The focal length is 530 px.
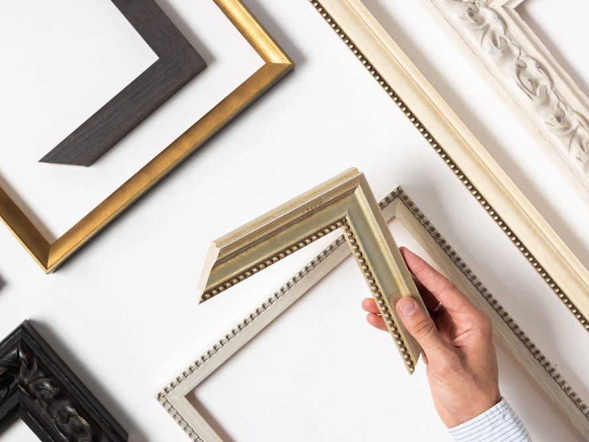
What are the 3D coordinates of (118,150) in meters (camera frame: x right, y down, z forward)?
(-0.19, -0.07, 0.55)

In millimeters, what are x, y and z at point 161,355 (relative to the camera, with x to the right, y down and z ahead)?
(-150, 151, 589)

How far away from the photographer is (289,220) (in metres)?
0.44

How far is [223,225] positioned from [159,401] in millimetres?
210

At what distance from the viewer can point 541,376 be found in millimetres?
590

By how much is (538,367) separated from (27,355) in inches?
22.0

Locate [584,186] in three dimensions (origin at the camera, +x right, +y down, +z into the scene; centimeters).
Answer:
(30, -4, 55)

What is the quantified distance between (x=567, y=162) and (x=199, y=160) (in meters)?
0.39

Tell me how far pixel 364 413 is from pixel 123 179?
1.23 feet

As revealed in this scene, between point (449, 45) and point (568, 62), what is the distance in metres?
0.12

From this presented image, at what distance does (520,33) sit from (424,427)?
0.44 m

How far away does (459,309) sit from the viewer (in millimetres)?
542

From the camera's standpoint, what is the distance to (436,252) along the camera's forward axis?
0.58 m

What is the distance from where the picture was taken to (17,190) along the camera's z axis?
55 cm

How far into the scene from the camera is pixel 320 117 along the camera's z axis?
1.88 feet

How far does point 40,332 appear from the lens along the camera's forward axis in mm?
579

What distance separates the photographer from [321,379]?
0.60m

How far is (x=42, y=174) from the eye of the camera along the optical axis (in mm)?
554
